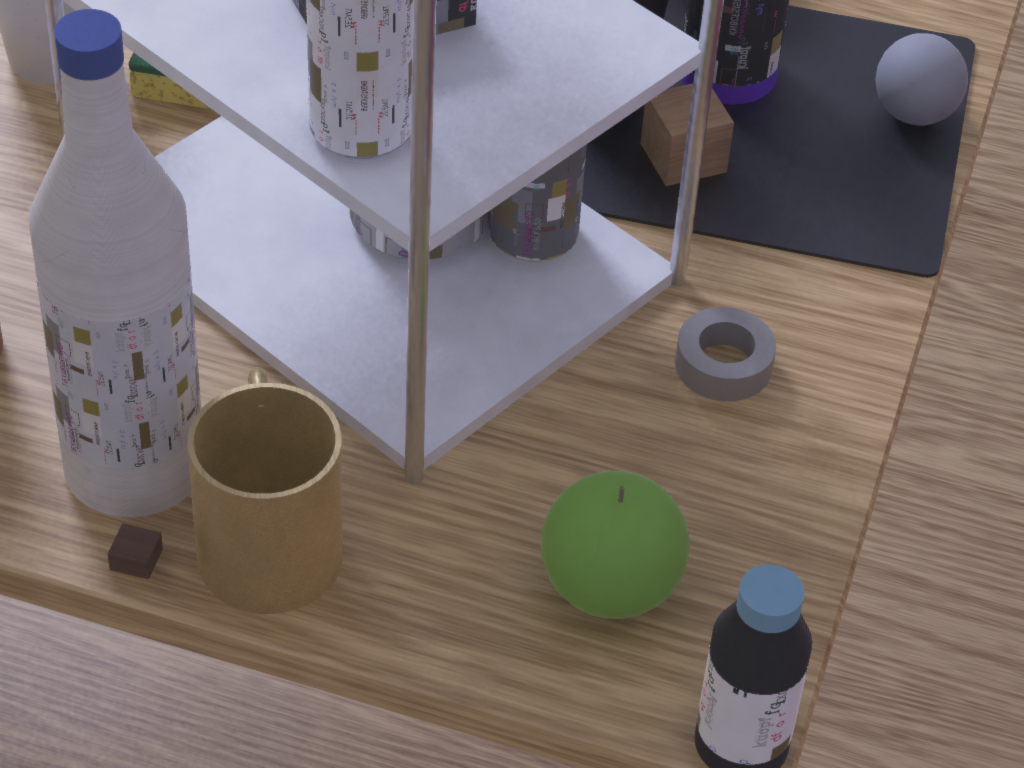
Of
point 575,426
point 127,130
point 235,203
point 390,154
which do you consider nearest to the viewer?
point 127,130

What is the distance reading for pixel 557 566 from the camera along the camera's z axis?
1.24m

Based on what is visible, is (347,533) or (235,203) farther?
(235,203)

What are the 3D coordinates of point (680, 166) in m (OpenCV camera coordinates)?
(0.102, -0.131, 1.485)

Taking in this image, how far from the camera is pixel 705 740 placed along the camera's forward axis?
120.5 centimetres

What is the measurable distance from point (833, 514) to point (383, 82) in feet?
1.13

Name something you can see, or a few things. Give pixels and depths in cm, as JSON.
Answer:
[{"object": "mug", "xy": [271, 530], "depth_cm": 121.6}, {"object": "bottle", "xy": [755, 673], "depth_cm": 114.6}]

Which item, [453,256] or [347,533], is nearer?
[347,533]

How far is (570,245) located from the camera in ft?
4.70

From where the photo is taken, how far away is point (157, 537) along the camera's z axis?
50.35 inches

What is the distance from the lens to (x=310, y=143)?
1.25 m

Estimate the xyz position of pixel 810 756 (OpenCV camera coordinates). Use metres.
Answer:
(0.271, 0.338, 2.227)

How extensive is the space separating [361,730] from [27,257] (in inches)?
35.22

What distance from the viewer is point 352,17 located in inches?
46.02

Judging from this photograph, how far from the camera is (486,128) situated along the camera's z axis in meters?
1.26

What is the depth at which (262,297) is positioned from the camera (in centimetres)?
140.4

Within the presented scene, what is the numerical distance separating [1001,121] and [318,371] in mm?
1634

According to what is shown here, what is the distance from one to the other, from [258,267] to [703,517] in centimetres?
30.2
